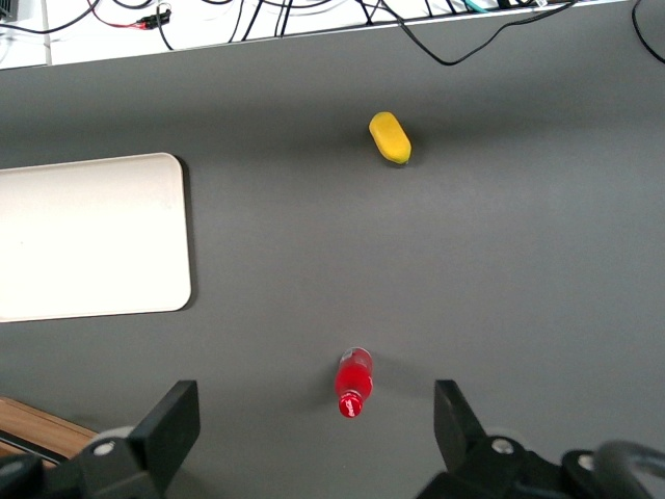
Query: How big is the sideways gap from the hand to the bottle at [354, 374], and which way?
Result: 31 millimeters right, roughly.
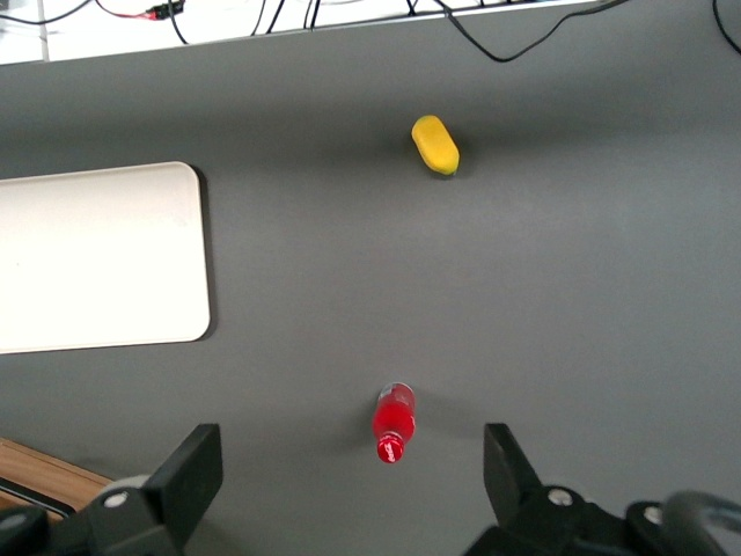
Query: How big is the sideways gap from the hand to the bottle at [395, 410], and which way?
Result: 31 millimeters right, roughly.
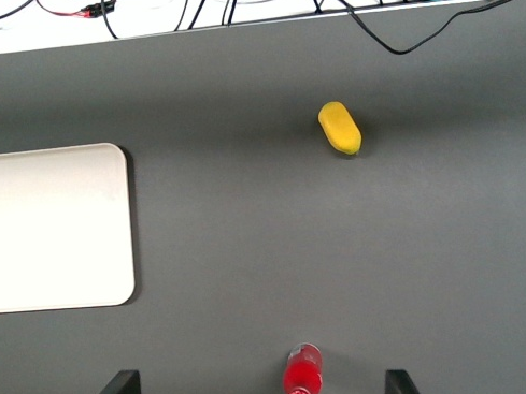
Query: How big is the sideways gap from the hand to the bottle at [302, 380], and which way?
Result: 31 millimeters right, roughly.
